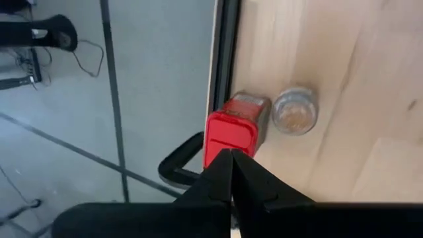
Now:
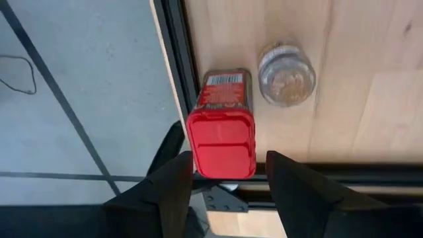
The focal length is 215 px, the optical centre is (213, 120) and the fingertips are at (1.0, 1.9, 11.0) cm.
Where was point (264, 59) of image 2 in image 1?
[282, 92]
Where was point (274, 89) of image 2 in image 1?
[281, 114]
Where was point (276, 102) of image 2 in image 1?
[281, 126]
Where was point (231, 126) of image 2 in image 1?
[239, 131]
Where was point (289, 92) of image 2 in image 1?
[292, 121]
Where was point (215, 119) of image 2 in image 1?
[229, 122]
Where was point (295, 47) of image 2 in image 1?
[310, 90]
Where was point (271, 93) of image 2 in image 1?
[278, 117]
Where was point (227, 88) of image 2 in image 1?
[246, 105]
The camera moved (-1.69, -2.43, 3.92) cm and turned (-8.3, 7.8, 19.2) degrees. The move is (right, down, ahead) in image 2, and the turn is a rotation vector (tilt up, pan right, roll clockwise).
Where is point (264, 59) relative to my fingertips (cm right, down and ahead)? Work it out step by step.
Same point in image 1: (282, 92)
Lens distortion: small
Corrected for the turn = (282, 92) rotated by (8.3, -7.8, -19.2) degrees = (235, 45)
Parallax in x = 235 - 264 = -29 px
Pixels from centre = 235 - 213 = 22 px
Depth = (focal length * move right - pixels from centre * move ahead) / parallax = (215 * (-1.69) - 22 * 3.92) / (-29) = (-363.35 - 86.24) / (-29) = -449.59 / (-29) = 15.5 cm
Right of the camera = (x - centre x) * depth / focal length = (264 - 213) * 15.5 / 215 = 3.7 cm
Down from the camera = (y - centre y) * depth / focal length = (59 - 120) * 15.5 / 215 = -4.4 cm
Offset = (right, down, depth) - fingertips = (3.7, -4.4, 15.5) - (1.0, 1.9, 11.0) = (2.7, -6.3, 4.5) cm
If I closed now, would that point be between the fingertips? no
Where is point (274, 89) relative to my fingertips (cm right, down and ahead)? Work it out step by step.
Same point in image 1: (281, 114)
Lens distortion: small
Corrected for the turn = (281, 114) rotated by (8.3, -7.8, -19.2) degrees = (241, 67)
Parallax in x = 241 - 274 = -33 px
Pixels from centre = 241 - 213 = 28 px
Depth = (focal length * move right - pixels from centre * move ahead) / parallax = (215 * (-1.69) - 28 * 3.92) / (-33) = (-363.35 - 109.76) / (-33) = -473.11 / (-33) = 14.3 cm
Right of the camera = (x - centre x) * depth / focal length = (274 - 213) * 14.3 / 215 = 4.1 cm
Down from the camera = (y - centre y) * depth / focal length = (89 - 120) * 14.3 / 215 = -2.1 cm
Offset = (right, down, depth) - fingertips = (4.1, -2.1, 14.3) - (1.0, 1.9, 11.0) = (3.1, -4.0, 3.3) cm
If I closed now, would that point be between the fingertips? no
